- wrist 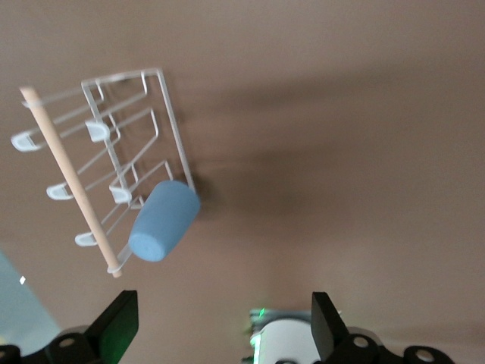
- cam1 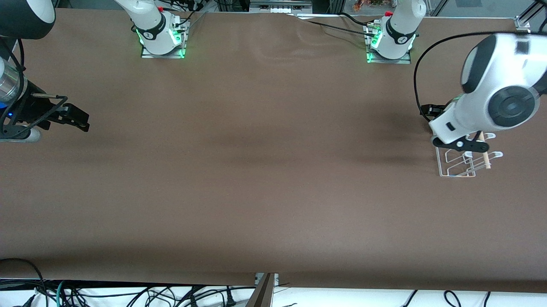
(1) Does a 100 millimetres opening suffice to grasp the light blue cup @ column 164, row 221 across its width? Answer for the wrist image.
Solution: Yes
